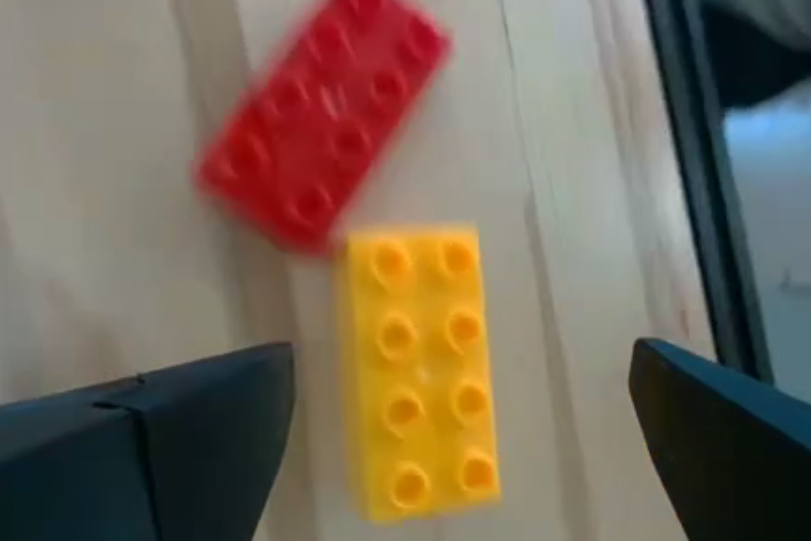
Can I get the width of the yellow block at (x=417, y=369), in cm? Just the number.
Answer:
3.2
